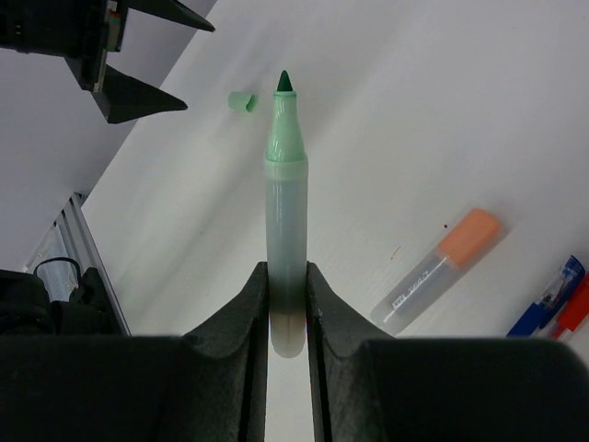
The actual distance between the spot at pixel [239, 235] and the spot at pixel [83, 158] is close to 0.45 m.
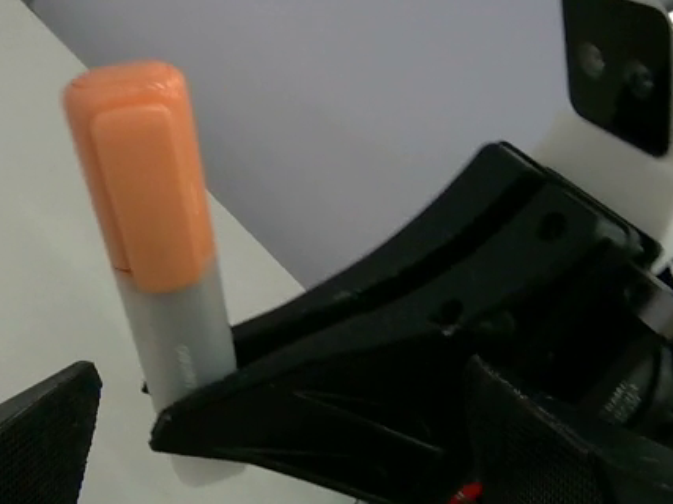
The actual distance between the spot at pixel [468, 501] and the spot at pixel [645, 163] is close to 0.10 m.
